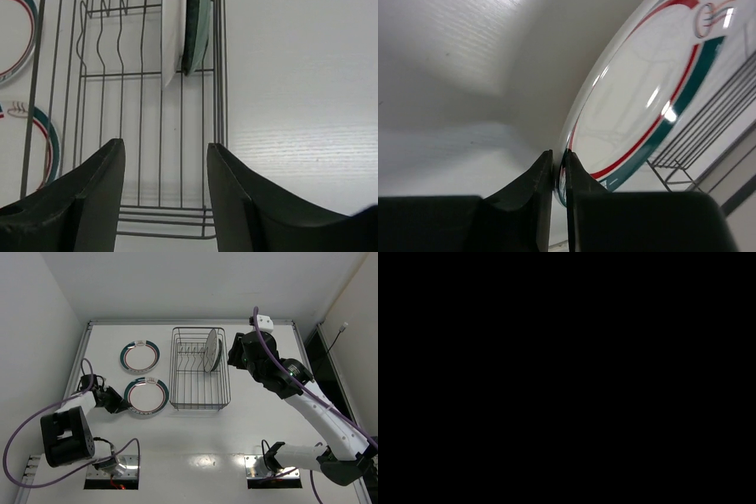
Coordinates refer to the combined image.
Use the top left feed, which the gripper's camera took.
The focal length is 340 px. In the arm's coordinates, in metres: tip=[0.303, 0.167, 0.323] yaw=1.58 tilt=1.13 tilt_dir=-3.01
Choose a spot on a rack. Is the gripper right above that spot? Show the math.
Rack: pixel (219, 21)
Spot straight below the gripper: (228, 177)
Gap right in the picture: about 0.000 m
Gap up in the picture: about 0.229 m
Picture right, in the arm's axes = (cos(yaw), sin(yaw)) = (cos(1.58), sin(1.58)) = (-0.009, 1.000)
Picture up, in the arm's axes = (-sin(yaw), cos(yaw)) = (-1.000, -0.009)
Move = gap right * picture right + gap up * picture up = 0.000 * (-0.009, 1.000) + 0.229 * (-1.000, -0.009) = (-0.229, -0.002) m
Goal = tip + move = (0.303, 0.167) + (-0.229, -0.002) = (0.074, 0.165) m
Distance to move = sqrt((-0.229)^2 + (-0.002)^2) = 0.229 m
Lined up (within 0.02 m)? 0.229 >= 0.02, so no
